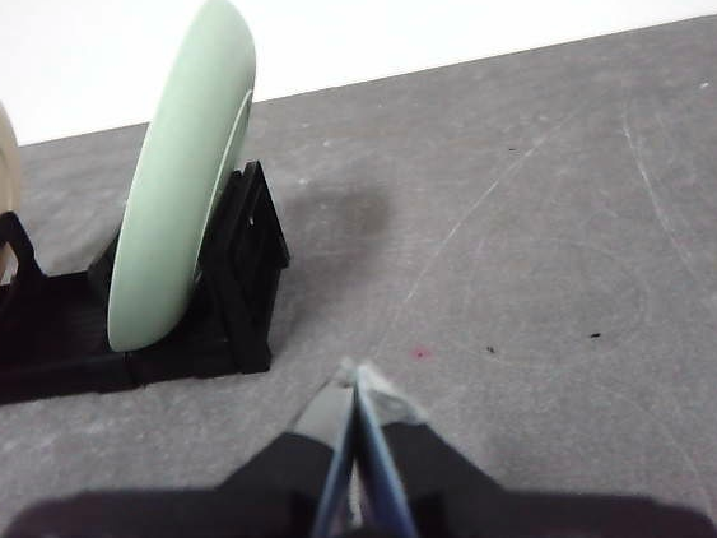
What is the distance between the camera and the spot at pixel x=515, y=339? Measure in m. The depth is 0.302 m.
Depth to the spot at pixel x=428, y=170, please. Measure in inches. Roughly 19.4 in.
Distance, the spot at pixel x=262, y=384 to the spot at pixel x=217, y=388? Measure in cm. ~2.7 cm
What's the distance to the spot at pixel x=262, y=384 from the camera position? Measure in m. About 0.313 m from the camera.
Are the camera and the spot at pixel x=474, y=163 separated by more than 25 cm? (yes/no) Yes
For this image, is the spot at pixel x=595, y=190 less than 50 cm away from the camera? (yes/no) Yes
